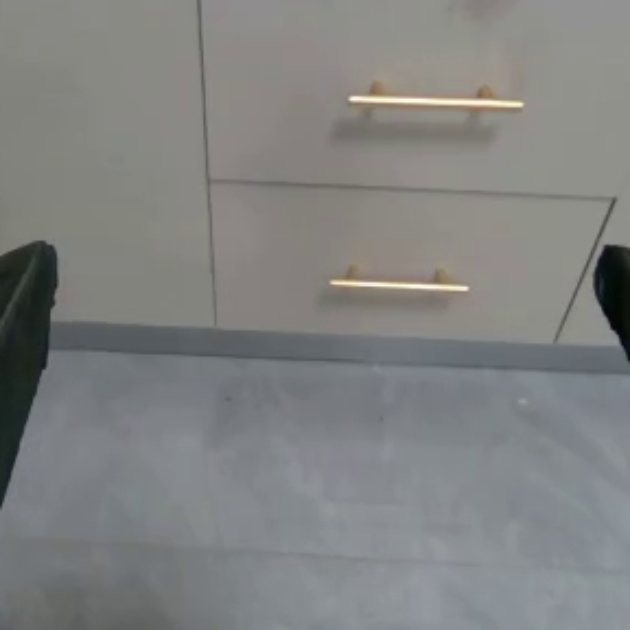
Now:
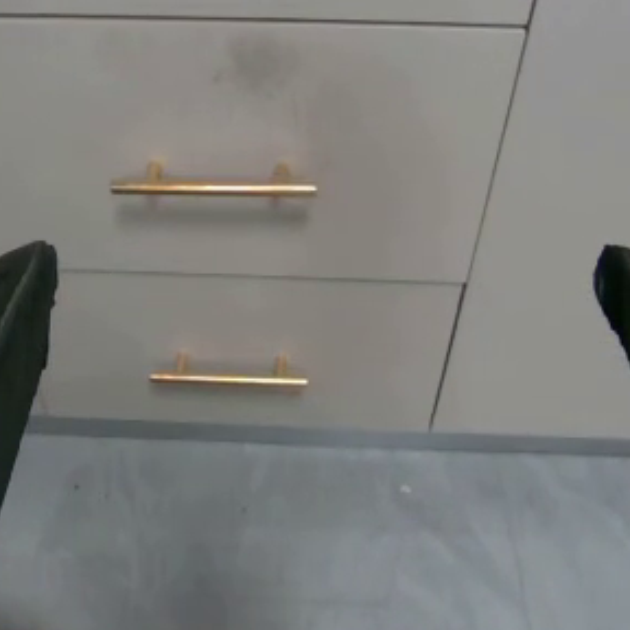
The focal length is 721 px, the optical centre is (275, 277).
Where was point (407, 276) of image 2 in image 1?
[566, 191]
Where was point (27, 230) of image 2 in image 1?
[253, 144]
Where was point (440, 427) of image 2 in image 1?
[564, 339]
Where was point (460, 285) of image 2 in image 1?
[611, 200]
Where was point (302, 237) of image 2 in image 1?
[486, 153]
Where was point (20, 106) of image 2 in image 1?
[281, 29]
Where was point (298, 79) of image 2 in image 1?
[518, 10]
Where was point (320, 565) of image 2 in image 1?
[470, 451]
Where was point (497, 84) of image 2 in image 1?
out of view
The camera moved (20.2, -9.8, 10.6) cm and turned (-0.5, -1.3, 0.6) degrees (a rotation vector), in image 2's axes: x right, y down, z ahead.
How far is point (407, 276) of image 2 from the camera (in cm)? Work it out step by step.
In image 1: (566, 191)
Lens distortion: small
With the camera's turn undone = (566, 191) rotated by (0.5, 1.3, -0.6) degrees = (585, 181)
Parallax in x = 585 - 407 = 178 px
Pixels from centre = 585 - 275 = 310 px
Depth = (focal length * move right - pixels from centre * move ahead) / parallax = (721 * 20.2 - 310 * 10.6) / 178 = (14564.2 - 3286) / 178 = 11278.2 / 178 = 63.4 cm
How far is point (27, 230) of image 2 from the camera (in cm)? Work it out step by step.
In image 1: (253, 144)
Lens distortion: small
With the camera's turn undone = (253, 144) rotated by (0.5, 1.3, -0.6) degrees = (268, 138)
Parallax in x = 268 - 27 = 241 px
Pixels from centre = 268 - 275 = -7 px
Depth = (focal length * move right - pixels from centre * move ahead) / parallax = (721 * 20.2 - (-7) * 10.6) / 241 = (14564.2 - (-74.2)) / 241 = 14638.4 / 241 = 60.7 cm
